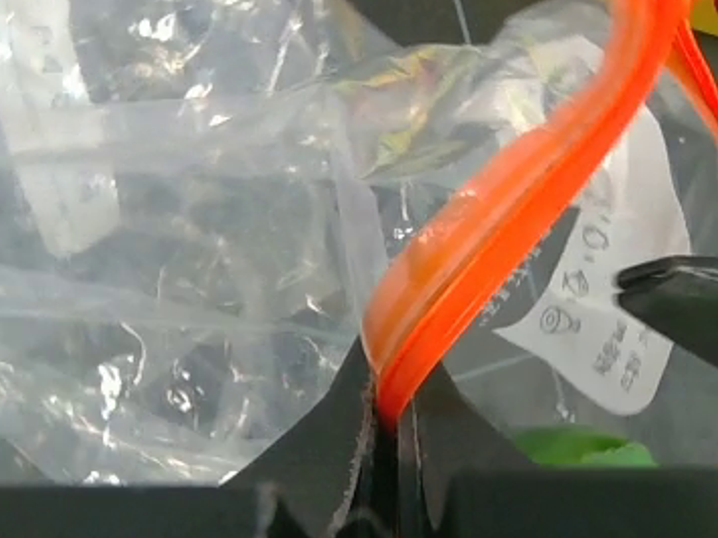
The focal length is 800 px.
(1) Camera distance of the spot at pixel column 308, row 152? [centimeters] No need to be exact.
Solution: 29 cm.
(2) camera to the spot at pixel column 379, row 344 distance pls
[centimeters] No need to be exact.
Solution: 11 cm.
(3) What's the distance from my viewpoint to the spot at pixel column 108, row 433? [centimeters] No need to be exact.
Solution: 30 cm.
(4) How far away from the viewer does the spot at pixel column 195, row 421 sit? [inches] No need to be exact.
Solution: 12 in.
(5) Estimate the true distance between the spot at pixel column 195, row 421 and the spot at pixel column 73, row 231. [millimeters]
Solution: 82 mm.
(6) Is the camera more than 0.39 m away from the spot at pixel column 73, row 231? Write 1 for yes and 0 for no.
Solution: 0
